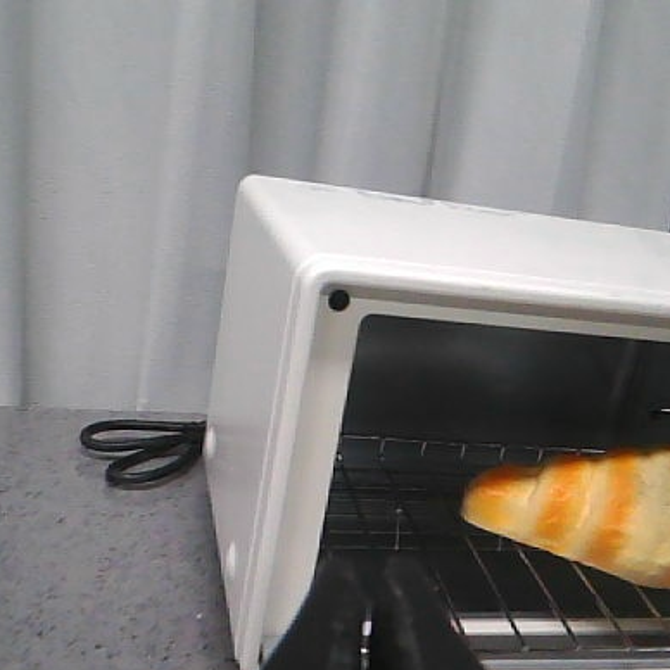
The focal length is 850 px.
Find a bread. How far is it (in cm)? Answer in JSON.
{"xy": [634, 513], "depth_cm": 36.8}
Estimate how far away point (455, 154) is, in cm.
65.6
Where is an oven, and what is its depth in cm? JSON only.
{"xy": [415, 344], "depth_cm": 55.4}
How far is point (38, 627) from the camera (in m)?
0.40
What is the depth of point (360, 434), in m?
0.57
